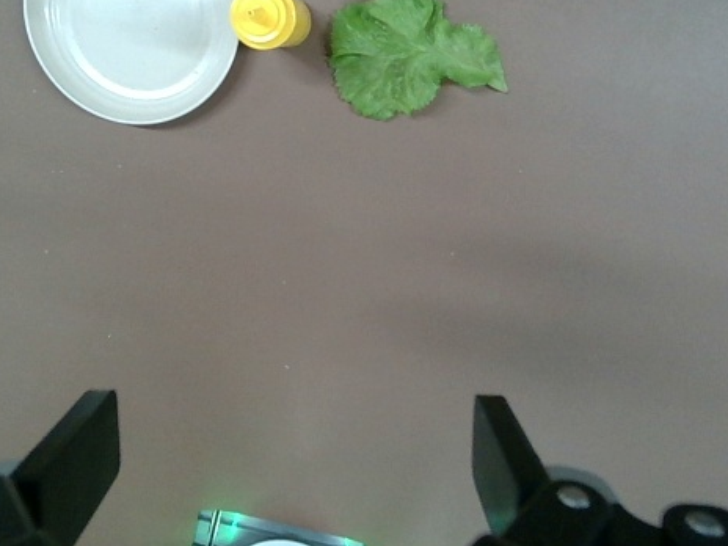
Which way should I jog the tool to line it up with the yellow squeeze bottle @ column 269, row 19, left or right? left
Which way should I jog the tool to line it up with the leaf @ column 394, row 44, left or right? right
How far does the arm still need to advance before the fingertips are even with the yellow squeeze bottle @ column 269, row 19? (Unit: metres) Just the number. 0.277
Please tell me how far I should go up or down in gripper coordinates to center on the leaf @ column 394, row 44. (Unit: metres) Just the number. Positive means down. -0.144
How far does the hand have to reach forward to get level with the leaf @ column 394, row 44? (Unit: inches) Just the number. 16.3
